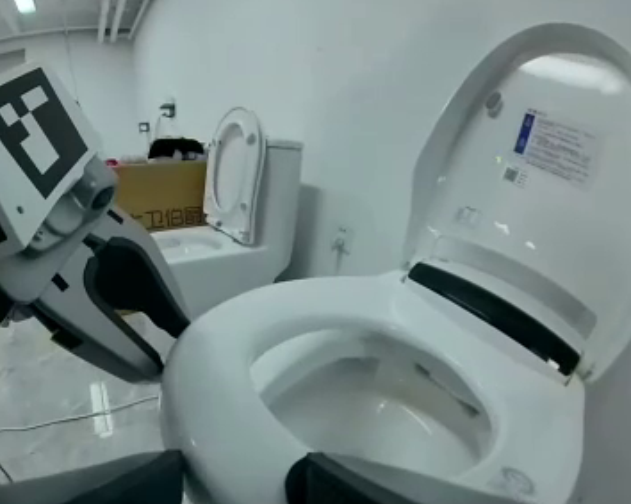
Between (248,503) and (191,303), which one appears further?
(191,303)

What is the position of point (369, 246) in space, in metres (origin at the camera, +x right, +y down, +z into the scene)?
(0.161, -0.017, 0.833)

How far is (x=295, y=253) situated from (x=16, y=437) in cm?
116.5

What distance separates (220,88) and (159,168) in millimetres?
782

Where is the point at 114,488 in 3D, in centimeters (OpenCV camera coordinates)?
(-4.7, 5.7, 3.7)

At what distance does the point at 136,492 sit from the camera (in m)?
0.042

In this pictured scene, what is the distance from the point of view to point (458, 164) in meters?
0.522

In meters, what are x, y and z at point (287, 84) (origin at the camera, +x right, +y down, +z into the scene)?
(-0.078, -0.655, 1.026)

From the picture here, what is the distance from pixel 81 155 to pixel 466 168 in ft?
1.896

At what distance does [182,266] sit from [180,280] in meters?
0.044

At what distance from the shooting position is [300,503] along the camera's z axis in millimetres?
71

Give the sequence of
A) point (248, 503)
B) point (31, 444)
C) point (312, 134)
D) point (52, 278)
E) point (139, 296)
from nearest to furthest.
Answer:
point (248, 503)
point (52, 278)
point (139, 296)
point (31, 444)
point (312, 134)

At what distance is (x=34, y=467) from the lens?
0.942ft

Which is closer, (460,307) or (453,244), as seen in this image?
(460,307)

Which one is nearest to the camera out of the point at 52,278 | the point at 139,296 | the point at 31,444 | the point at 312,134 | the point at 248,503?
the point at 248,503

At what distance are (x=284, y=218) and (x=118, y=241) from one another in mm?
762

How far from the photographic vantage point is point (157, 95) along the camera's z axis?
248.9 centimetres

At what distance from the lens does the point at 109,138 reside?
10.716ft

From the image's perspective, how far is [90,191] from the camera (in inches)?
4.38

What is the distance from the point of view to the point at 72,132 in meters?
0.097

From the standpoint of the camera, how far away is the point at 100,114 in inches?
124.90

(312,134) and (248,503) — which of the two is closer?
(248,503)

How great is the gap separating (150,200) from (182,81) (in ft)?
4.959
